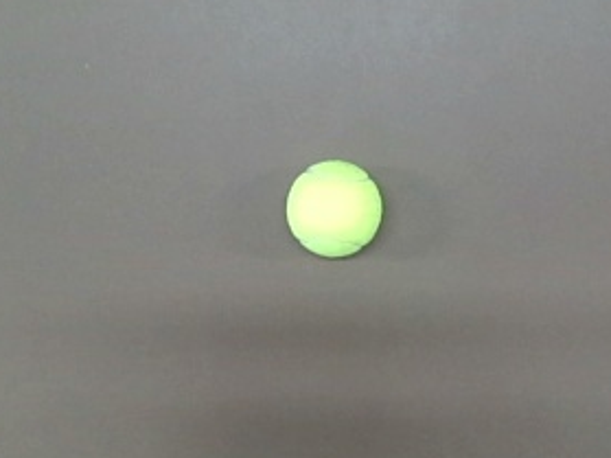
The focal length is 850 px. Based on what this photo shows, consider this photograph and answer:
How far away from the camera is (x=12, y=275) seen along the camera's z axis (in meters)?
0.651

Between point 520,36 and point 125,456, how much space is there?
431mm

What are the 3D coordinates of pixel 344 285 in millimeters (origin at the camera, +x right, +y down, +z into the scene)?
(30, 42, 626)

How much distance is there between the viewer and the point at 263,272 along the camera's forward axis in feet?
2.071

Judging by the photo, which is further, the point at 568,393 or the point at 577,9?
the point at 568,393

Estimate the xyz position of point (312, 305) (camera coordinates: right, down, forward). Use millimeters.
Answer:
(6, 57, 631)

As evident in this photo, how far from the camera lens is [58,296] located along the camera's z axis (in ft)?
2.130

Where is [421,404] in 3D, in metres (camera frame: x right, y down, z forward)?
(0.088, 0.132, 0.633)

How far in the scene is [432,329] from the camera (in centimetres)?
62.4

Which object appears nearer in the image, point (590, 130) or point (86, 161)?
point (590, 130)

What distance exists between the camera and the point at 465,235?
0.612m

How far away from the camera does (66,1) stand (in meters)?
0.617

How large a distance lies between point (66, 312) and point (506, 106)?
35.9 centimetres

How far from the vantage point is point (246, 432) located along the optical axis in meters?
0.650

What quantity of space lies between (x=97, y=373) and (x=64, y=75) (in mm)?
223

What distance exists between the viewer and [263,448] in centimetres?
65.1

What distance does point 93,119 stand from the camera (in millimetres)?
627

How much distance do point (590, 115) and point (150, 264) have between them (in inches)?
13.28

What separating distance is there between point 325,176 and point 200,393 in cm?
20.0

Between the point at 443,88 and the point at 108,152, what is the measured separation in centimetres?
24.7
